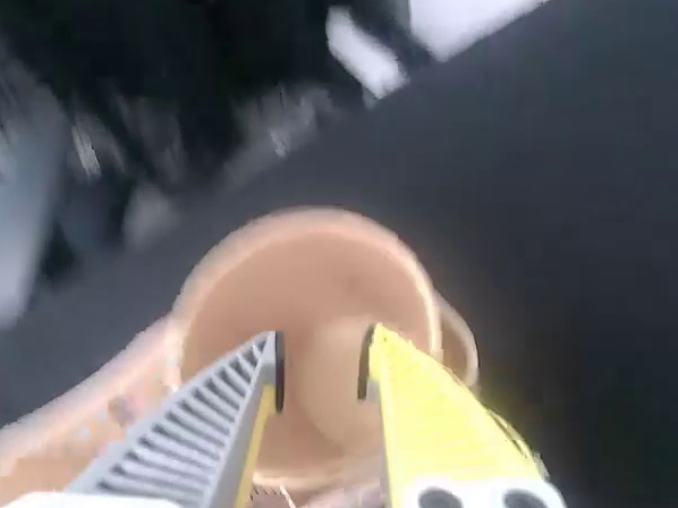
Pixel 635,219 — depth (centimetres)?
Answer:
35.5 centimetres
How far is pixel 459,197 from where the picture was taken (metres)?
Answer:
0.402 metres
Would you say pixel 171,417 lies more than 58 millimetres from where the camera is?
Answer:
Yep
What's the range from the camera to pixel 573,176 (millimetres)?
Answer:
385 millimetres
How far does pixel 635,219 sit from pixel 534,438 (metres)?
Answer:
0.169 metres
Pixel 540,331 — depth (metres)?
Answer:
0.332 metres
